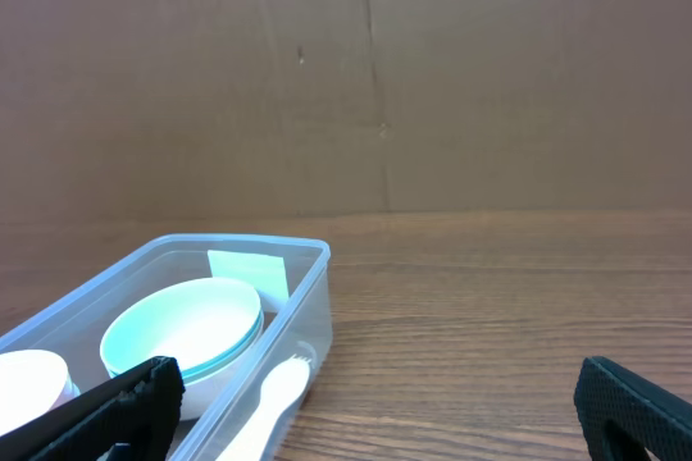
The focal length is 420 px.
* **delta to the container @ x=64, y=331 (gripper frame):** Left 231 millimetres, down 125 millimetres and forward 174 millimetres.
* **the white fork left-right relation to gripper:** Left.
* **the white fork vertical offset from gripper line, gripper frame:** Down 176 millimetres.
